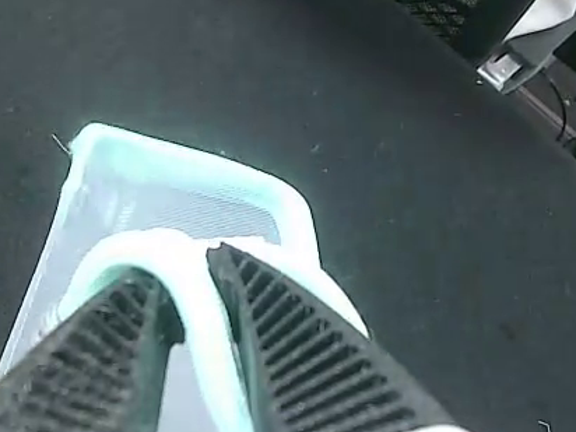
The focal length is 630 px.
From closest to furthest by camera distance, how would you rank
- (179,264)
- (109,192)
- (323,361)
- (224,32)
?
(323,361)
(179,264)
(109,192)
(224,32)

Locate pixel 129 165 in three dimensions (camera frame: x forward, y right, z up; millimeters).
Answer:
(340, -86, 27)

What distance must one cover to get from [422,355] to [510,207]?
12.4cm

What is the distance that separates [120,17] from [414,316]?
25.4 centimetres

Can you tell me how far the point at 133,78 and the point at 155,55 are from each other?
25 mm

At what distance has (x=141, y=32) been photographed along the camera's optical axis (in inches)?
15.41

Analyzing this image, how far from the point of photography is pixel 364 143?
0.40 metres

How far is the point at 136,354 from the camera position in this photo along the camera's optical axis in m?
0.10

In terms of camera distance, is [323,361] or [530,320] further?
[530,320]

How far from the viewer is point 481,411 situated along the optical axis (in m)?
0.34

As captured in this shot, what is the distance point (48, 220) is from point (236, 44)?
0.17m

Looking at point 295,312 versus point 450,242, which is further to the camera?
point 450,242

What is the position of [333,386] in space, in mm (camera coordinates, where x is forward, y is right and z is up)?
(96, 7, -25)

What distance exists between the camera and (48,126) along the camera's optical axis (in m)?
0.34

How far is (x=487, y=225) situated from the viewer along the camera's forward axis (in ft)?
1.30

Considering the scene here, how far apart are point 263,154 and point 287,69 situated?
0.07m

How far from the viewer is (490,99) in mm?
450

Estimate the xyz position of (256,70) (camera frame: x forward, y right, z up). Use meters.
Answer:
(0.404, -0.020, 0.094)

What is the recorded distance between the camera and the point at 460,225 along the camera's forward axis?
39.1 centimetres

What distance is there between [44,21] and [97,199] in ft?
0.42

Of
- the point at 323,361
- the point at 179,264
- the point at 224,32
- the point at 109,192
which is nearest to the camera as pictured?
the point at 323,361

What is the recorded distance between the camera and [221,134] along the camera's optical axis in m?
0.37

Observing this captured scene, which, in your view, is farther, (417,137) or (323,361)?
(417,137)
